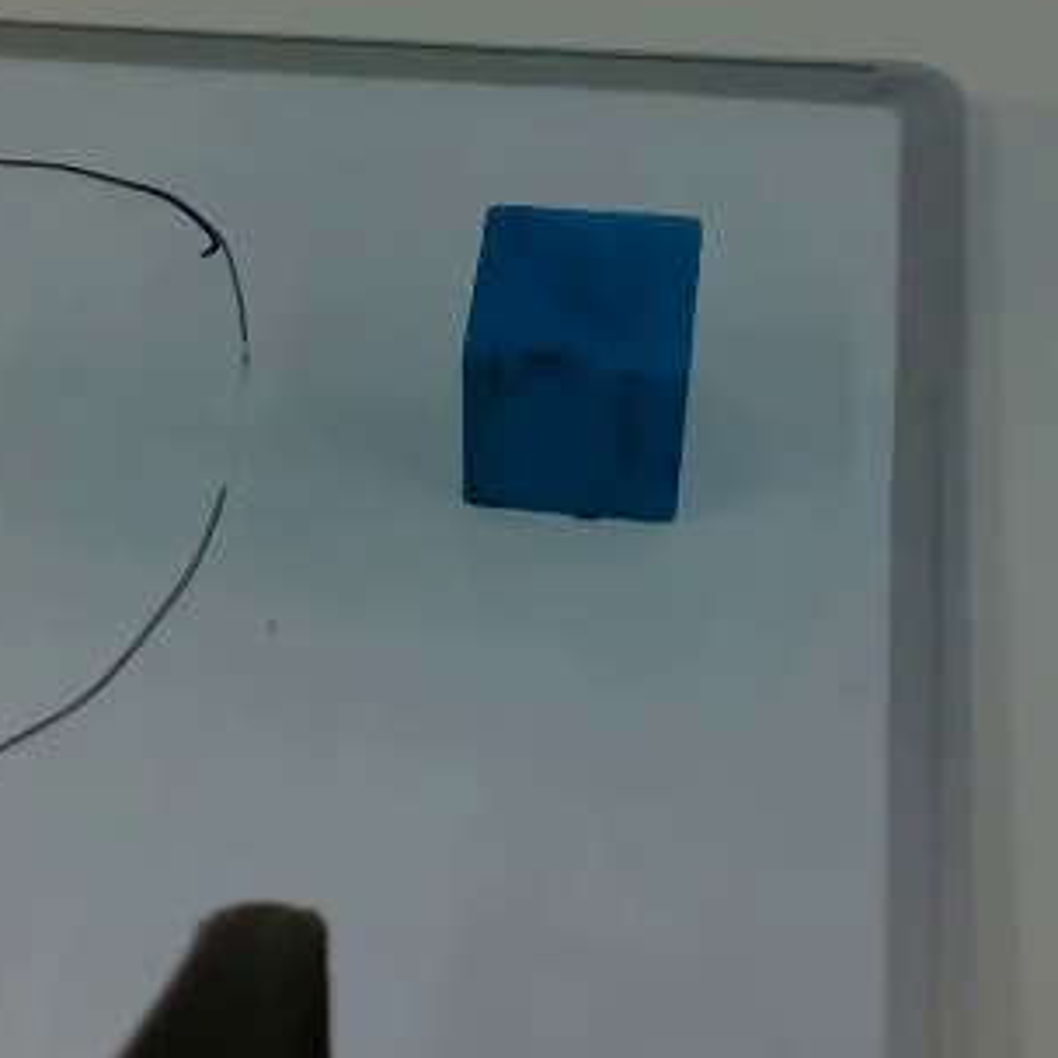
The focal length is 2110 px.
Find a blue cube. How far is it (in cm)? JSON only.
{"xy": [586, 294], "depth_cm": 45.4}
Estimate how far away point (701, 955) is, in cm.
40.5
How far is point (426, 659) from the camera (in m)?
0.46
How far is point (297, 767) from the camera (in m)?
0.44
